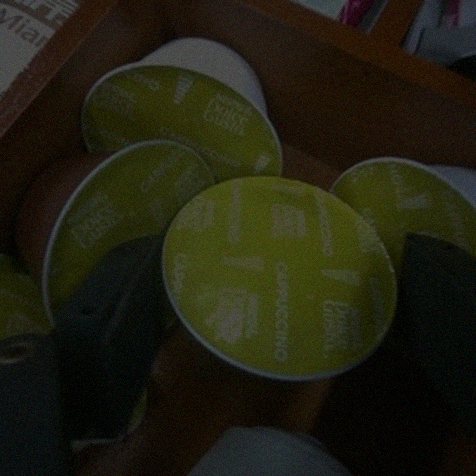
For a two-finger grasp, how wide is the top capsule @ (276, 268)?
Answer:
4.8 centimetres.
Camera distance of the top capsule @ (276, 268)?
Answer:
8.5 centimetres.
